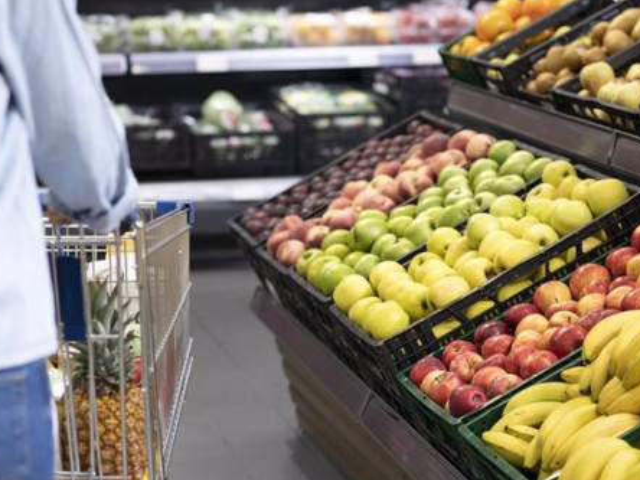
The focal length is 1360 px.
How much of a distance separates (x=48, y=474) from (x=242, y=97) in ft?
20.0

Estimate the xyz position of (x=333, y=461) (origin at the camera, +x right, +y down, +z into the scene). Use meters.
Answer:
(0.05, 0.74, 4.53)

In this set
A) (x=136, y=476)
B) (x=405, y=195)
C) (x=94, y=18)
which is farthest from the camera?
(x=94, y=18)

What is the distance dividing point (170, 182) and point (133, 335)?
4.38 m

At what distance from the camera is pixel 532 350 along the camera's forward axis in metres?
3.12

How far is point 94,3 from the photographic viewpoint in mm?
7598

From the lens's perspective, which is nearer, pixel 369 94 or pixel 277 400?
pixel 277 400

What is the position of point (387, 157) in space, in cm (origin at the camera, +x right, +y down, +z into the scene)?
(25, -30, 499)

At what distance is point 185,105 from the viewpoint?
25.1ft

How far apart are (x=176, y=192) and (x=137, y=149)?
302mm

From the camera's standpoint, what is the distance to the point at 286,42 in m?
7.32

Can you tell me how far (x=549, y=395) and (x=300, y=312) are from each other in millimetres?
1626

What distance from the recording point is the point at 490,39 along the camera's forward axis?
5087 millimetres

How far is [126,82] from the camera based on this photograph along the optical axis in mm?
7803

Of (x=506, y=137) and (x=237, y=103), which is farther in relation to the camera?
(x=237, y=103)

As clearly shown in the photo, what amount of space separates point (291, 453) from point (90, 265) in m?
1.88

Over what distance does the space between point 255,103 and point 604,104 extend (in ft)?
13.6

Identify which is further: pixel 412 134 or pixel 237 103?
pixel 237 103

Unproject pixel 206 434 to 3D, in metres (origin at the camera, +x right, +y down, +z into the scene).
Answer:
(-0.40, 0.69, 4.86)

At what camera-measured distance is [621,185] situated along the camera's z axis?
3594mm

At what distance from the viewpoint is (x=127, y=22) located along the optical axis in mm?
7252

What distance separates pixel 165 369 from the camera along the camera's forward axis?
296 cm

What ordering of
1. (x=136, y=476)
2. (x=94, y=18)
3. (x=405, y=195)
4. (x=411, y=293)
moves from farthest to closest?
(x=94, y=18), (x=405, y=195), (x=411, y=293), (x=136, y=476)
